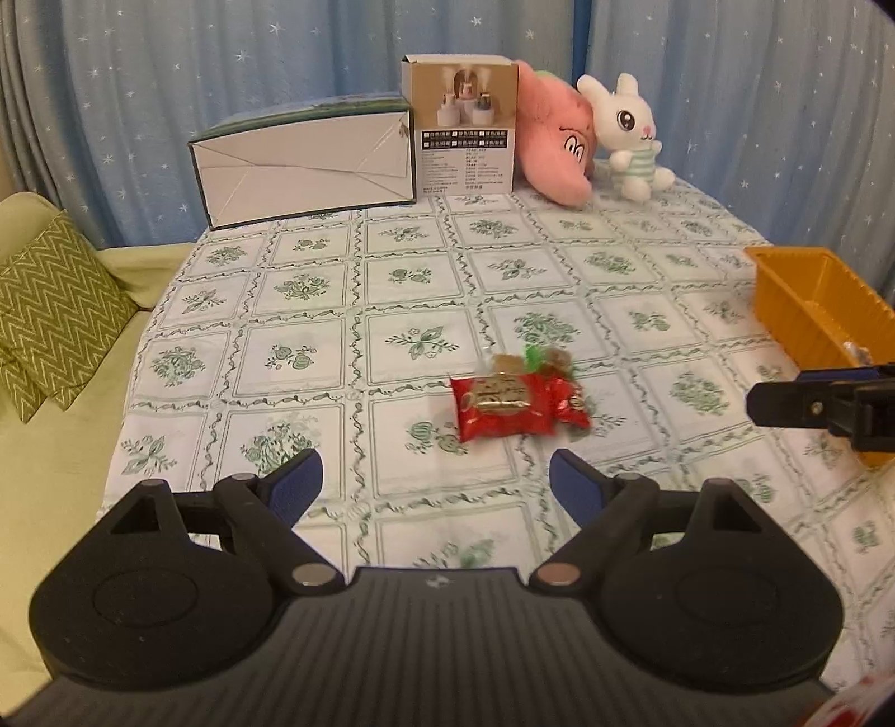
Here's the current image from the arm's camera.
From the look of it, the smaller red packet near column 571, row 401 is 252 mm from the camera.
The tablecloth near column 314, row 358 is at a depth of 310 mm.
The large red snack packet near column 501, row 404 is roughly 38 mm across.
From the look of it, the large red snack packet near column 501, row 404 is 242 mm from the camera.
